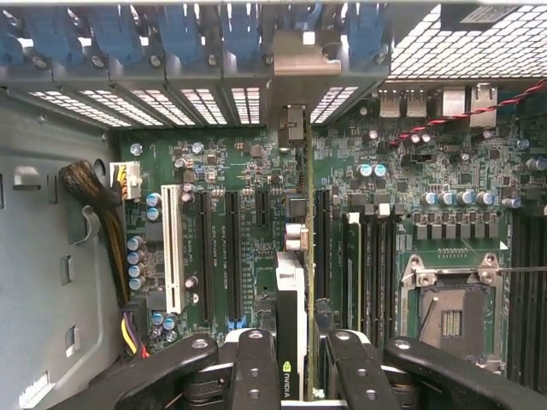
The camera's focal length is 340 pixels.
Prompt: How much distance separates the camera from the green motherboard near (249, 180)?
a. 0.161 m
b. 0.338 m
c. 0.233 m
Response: c. 0.233 m

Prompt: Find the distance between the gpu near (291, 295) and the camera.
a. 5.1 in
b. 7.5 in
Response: a. 5.1 in

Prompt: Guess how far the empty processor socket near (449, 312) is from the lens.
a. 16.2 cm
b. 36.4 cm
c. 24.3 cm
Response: c. 24.3 cm

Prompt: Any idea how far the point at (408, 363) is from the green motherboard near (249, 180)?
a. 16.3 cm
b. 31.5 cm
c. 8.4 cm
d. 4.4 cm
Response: a. 16.3 cm

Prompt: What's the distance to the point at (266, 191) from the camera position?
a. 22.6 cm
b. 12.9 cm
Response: a. 22.6 cm

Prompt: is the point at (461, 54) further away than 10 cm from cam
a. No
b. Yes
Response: b. Yes

